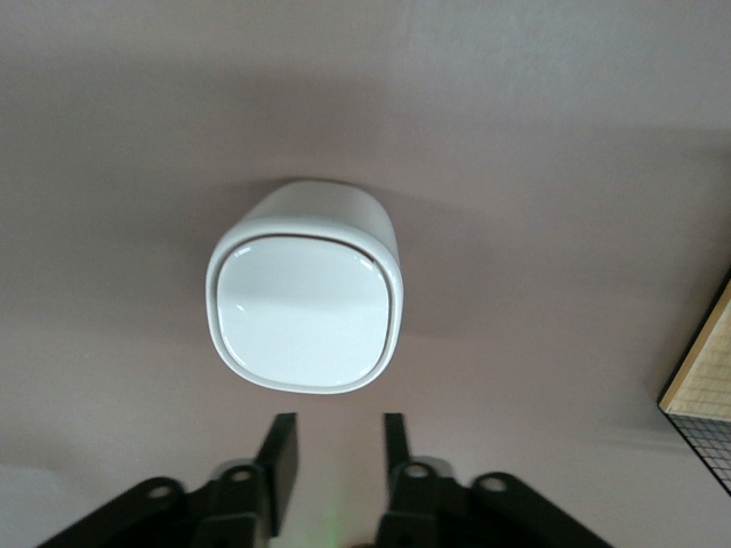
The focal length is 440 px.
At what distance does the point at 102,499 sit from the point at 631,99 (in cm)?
76.3

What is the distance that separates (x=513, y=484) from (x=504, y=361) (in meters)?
0.390

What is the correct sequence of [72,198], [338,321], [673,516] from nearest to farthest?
1. [338,321]
2. [72,198]
3. [673,516]

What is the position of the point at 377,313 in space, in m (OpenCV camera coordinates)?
(0.004, 0.025, 0.289)

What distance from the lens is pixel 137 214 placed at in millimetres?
407

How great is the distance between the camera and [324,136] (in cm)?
37.3

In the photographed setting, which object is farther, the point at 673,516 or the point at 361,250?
the point at 673,516

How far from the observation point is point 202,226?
411 mm

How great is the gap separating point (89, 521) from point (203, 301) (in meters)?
0.372

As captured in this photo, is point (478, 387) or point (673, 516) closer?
point (478, 387)

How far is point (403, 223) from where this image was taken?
0.405 metres

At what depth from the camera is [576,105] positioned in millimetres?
356

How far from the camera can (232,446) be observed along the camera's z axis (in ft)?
1.763

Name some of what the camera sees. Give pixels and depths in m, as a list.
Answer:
- closed lid [303,314]: 0.291 m

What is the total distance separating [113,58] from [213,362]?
11.91 inches

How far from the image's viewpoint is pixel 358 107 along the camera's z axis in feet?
1.186

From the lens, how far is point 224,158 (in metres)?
0.383

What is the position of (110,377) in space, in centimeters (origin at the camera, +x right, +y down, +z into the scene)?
(-29.5, 11.6, 49.4)
